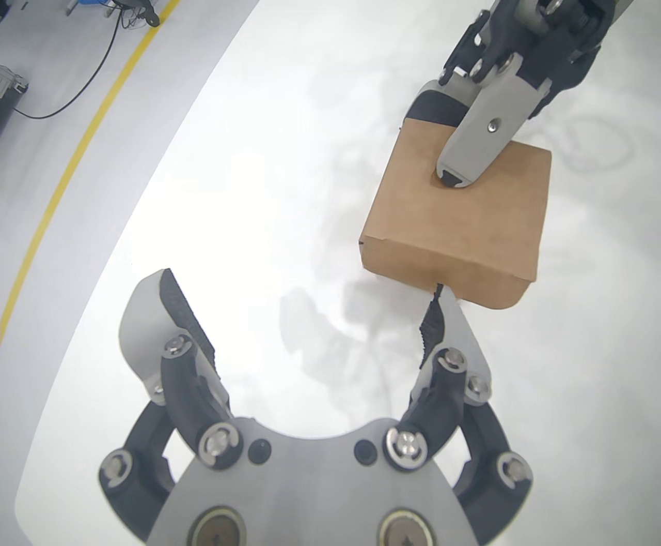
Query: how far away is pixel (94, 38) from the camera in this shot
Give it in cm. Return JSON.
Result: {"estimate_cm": 146.9}
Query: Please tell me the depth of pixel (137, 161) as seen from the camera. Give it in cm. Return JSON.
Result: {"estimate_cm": 117.3}
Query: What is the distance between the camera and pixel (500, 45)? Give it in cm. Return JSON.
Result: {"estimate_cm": 9.3}
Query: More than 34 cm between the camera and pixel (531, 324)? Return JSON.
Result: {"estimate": false}
